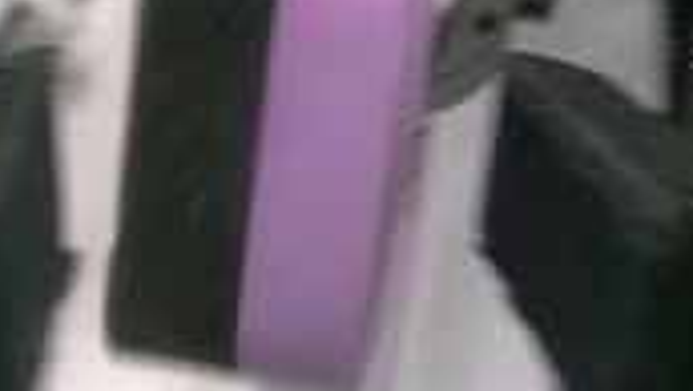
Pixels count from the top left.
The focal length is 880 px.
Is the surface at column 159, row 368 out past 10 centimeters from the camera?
yep
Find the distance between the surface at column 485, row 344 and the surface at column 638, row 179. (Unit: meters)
approx. 0.157 meters
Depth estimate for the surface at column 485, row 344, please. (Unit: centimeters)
approx. 23.9 centimeters
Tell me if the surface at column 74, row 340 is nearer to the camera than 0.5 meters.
yep
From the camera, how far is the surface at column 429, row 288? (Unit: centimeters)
approx. 24.4 centimeters
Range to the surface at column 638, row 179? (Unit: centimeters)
approx. 8.9 centimeters
